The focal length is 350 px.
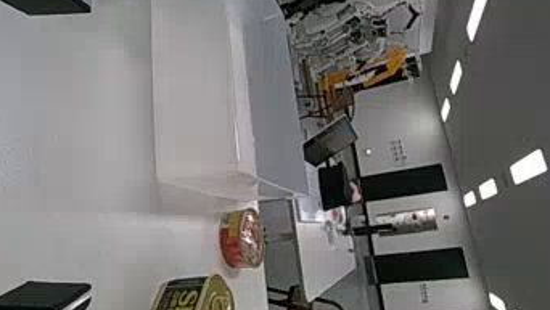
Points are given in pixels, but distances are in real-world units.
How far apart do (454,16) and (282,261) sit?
5390 millimetres

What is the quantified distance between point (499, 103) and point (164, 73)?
5740 mm

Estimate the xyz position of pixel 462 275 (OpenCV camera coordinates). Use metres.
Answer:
(4.041, 2.605, 7.692)

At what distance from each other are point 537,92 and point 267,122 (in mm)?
4516

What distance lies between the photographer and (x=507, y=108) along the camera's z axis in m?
4.77

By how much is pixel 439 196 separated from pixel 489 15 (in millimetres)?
4206

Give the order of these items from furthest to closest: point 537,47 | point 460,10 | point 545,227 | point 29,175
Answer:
point 460,10, point 545,227, point 537,47, point 29,175

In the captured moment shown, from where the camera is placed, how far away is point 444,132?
7.64 metres

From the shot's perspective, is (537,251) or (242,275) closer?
(242,275)

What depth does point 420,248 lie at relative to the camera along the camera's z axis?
7897mm

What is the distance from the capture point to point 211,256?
0.39 metres

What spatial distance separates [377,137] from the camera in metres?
8.02

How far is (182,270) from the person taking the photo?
0.34 m

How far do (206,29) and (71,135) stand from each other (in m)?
0.15

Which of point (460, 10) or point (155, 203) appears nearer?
point (155, 203)

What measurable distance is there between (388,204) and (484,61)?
386.2 centimetres

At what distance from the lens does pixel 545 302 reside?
4.70 metres

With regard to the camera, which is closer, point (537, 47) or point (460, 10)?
point (537, 47)

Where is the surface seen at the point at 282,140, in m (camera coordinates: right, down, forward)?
(0.011, -0.024, 0.580)

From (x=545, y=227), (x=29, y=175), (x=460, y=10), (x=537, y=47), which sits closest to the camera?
(x=29, y=175)

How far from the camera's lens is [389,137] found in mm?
7942

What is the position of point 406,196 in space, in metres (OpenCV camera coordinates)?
(2.938, 0.935, 7.958)

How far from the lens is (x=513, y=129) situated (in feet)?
15.45
